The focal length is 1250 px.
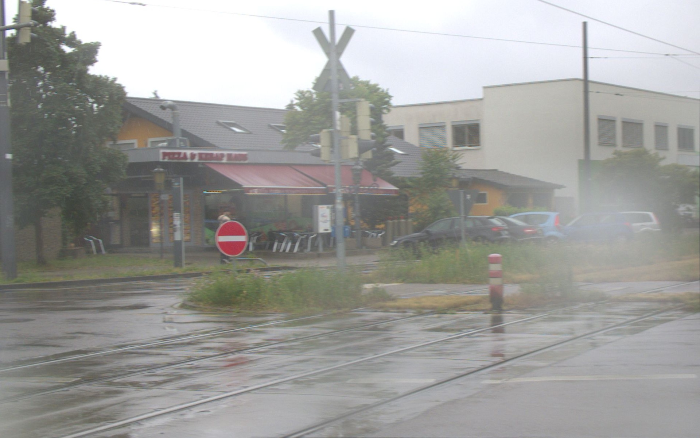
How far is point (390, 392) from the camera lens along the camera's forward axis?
10383 millimetres

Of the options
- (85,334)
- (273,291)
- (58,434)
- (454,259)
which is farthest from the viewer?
(454,259)

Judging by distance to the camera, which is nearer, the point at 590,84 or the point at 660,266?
the point at 660,266

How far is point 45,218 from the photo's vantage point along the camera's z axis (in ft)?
130

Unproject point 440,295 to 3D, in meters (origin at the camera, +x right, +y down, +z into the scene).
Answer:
(1.54, 1.34, 20.78)

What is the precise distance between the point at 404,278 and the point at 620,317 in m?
9.15

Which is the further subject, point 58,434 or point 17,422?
point 17,422

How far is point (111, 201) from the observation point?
39.7 meters

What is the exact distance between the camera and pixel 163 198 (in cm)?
4865

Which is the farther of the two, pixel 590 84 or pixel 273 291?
pixel 590 84

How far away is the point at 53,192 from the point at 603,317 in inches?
974

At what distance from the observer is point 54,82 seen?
3895 cm

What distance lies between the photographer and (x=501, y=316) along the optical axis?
17600 mm

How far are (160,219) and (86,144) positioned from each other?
18086mm

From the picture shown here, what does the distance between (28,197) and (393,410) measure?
3042 cm

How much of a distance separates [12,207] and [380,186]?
1802cm

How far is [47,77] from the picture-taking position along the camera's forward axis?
38513mm

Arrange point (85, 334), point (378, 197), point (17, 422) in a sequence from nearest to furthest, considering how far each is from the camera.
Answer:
point (17, 422)
point (85, 334)
point (378, 197)

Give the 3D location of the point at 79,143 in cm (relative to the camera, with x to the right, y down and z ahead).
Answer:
(-819, -216, 3814)

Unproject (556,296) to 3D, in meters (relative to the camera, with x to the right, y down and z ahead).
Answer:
(3.32, 1.30, 19.89)

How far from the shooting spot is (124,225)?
48314 millimetres

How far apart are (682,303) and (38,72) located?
24.6 metres

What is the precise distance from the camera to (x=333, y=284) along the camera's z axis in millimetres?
20157
